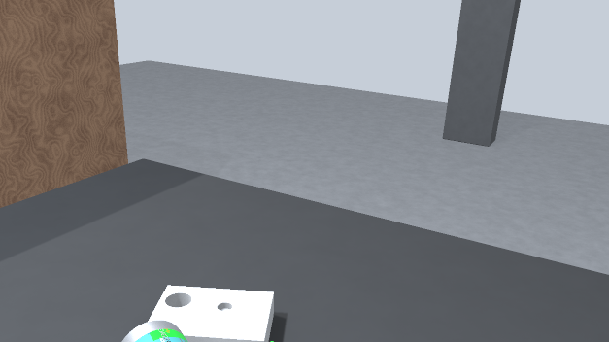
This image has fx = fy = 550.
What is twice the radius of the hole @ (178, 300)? 2.7 cm
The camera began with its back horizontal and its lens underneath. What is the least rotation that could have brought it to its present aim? 71°
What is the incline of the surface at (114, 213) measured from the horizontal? 0°
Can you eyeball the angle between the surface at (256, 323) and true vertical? 90°
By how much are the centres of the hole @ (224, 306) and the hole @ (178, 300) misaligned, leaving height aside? 4.9 cm
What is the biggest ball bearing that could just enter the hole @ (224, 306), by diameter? 1.5 cm
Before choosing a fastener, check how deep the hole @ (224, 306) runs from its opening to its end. 0.7 cm
